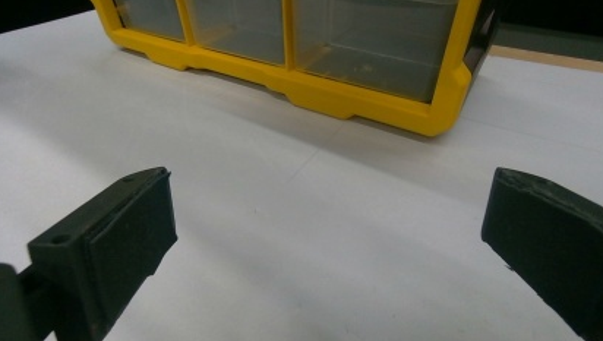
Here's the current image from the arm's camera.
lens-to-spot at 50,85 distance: 313 mm
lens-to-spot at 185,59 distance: 316 mm
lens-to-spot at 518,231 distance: 79 mm
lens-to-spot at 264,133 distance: 241 mm
